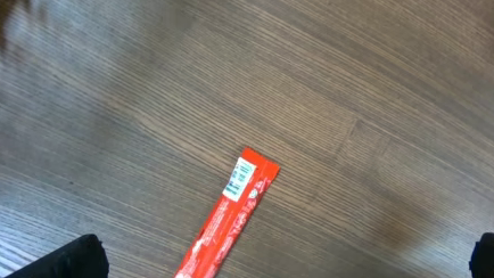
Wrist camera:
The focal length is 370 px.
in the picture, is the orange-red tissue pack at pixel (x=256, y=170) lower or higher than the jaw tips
higher
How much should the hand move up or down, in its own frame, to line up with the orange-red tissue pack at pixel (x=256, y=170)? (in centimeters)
down 10.1
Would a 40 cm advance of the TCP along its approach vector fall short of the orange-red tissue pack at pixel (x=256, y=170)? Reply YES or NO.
NO
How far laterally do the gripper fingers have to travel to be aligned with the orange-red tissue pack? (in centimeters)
left 2.9
